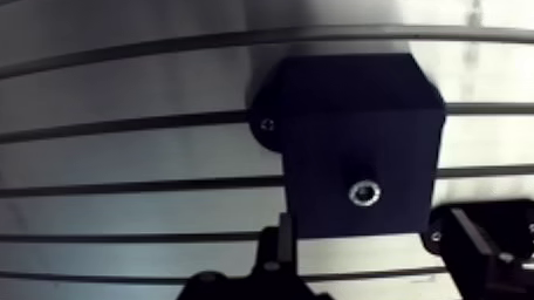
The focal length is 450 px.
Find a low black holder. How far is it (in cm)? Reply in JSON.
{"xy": [348, 109], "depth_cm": 19.5}
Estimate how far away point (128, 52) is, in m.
0.250
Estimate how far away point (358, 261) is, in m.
0.349
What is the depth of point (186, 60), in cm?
24.9
